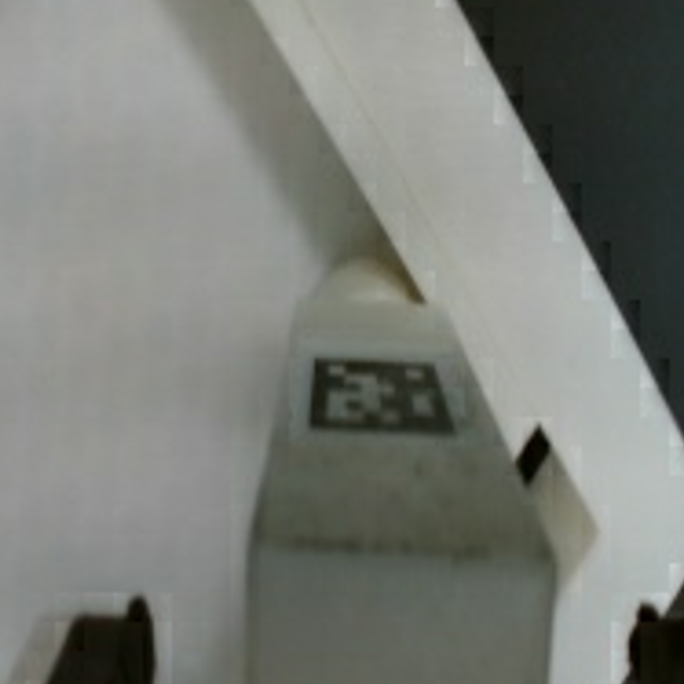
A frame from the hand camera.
Input: how far the point at [656, 261] from the point at [192, 9]
Measure in millimetres. Number only.
Output: 120
Input: Work out how far the point at [557, 250] is from the camera's viewpoint. Measure in millimetres. Number only.
Output: 117
Input: Which one is deeper in the image, the point at [656, 261] or the point at [426, 565]?
Output: point at [656, 261]
Input: How far off is the point at [192, 9] from whoever took this picture in millimetres? Number only.
Output: 137
Input: What depth does the camera see the point at [627, 195] at in millimetres? Number only.
Output: 144
Input: which one is more distant the point at [510, 309] or the point at [144, 378]
Output: point at [144, 378]
Input: Compute the norm of the vector from the point at [627, 195] to the point at [557, 250]. Measure in millimetres. Number only.
Output: 40
